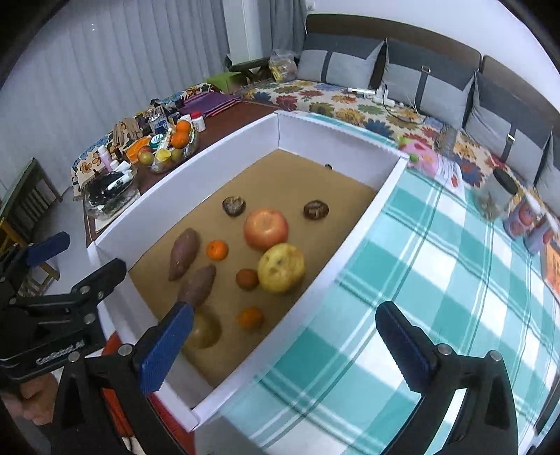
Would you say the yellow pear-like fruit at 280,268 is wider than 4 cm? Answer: yes
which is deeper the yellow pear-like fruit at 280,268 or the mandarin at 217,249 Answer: the mandarin
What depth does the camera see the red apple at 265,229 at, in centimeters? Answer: 30.0 cm
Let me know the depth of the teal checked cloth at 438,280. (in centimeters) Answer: 28.5 cm
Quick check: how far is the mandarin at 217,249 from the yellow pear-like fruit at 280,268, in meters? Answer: 0.112 m
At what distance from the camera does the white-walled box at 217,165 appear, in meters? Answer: 0.390 m
